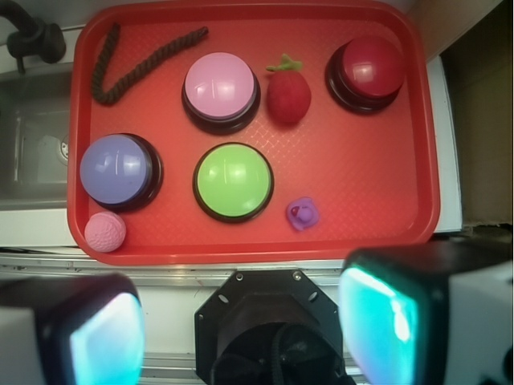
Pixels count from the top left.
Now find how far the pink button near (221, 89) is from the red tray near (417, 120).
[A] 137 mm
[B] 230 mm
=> B
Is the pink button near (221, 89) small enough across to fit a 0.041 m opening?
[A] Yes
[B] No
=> B
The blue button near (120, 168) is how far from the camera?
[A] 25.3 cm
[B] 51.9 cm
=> A
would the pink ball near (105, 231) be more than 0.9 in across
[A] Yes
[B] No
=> A
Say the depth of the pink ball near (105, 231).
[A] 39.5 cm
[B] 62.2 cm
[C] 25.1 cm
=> C
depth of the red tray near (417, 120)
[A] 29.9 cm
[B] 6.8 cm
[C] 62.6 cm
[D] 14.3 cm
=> A
